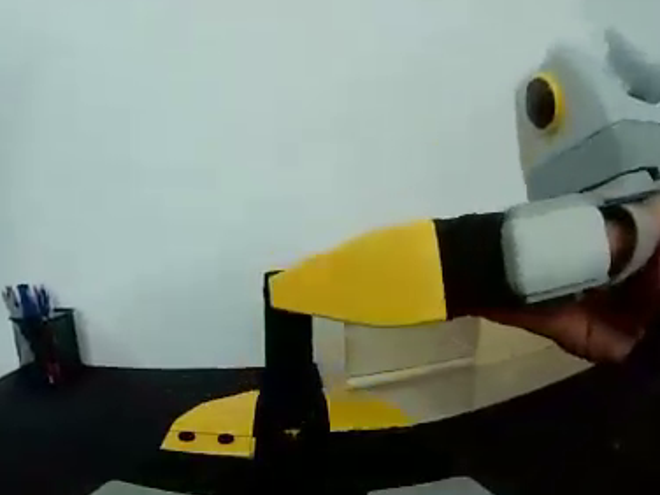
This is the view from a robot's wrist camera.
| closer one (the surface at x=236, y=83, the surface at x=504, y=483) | The surface at x=504, y=483. |
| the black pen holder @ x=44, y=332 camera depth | 14.3 inches. |
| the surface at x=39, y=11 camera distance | 15.7 inches. |
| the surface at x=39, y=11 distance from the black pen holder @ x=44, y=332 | 21.7 inches. |
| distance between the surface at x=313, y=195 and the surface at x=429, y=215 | 6.8 inches. |
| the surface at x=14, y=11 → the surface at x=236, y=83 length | 19.2 inches. |
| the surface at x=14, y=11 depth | 15.2 inches. |
